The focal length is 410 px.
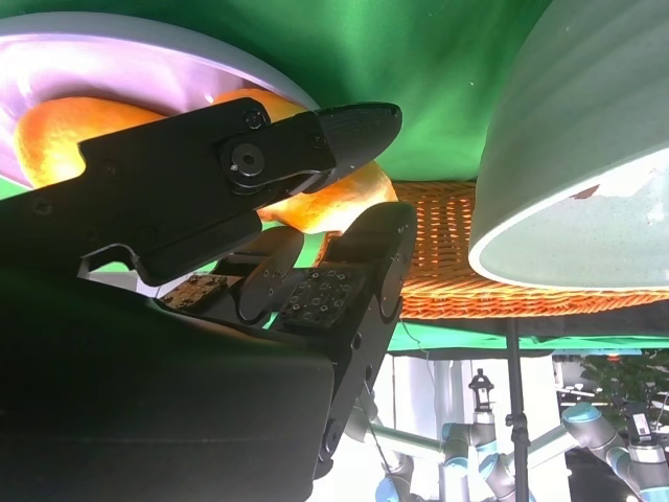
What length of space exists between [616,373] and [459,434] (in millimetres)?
2749

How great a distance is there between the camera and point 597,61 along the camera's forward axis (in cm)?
8.6

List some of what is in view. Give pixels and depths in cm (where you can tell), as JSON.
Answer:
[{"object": "plate", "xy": [127, 63], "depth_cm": 16.9}, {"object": "bread", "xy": [336, 200]}]

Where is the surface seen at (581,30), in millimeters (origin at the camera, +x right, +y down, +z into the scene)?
(56, -51, 93)

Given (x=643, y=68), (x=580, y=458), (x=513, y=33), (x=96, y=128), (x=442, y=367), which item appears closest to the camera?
(x=643, y=68)

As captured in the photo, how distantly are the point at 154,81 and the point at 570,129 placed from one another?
0.169 metres

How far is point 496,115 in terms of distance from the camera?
131 millimetres

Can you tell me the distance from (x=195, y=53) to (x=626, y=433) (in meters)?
1.302

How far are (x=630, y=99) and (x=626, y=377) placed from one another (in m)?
4.082

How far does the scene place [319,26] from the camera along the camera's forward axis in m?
0.153

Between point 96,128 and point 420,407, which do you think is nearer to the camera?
point 96,128

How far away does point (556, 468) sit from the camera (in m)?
1.602

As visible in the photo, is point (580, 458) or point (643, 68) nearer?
point (643, 68)

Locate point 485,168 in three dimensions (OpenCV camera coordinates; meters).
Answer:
(0.047, -0.026, 0.130)

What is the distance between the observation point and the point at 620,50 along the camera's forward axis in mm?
81

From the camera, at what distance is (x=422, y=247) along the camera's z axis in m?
0.271

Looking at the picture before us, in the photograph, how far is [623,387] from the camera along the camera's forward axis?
327.2cm

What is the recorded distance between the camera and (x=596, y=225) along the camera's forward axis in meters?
0.199
